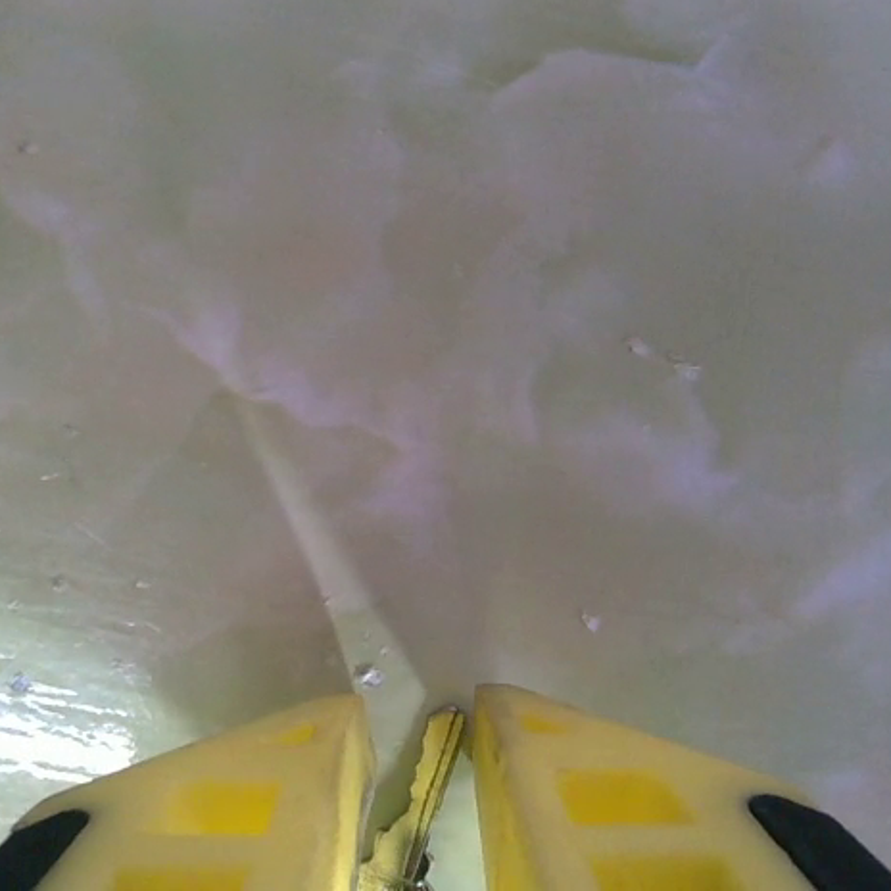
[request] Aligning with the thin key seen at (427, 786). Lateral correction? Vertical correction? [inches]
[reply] Right by 0.1 in, down by 0.3 in.
